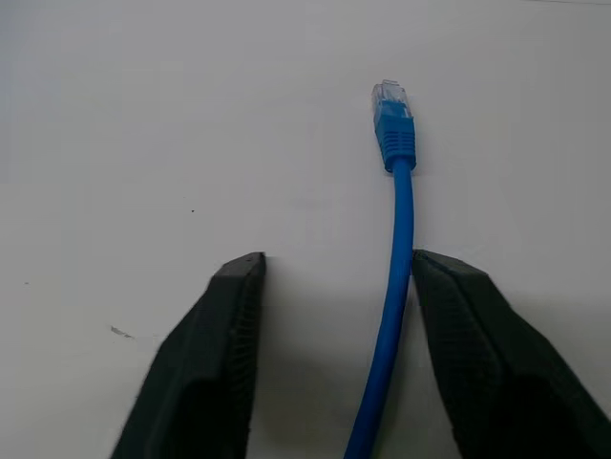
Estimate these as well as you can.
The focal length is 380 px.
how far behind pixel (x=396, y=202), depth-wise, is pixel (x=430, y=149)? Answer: 2.0 centimeters
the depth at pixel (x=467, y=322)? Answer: 6.8 centimeters
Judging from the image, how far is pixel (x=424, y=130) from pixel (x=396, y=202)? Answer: 3.8 centimeters
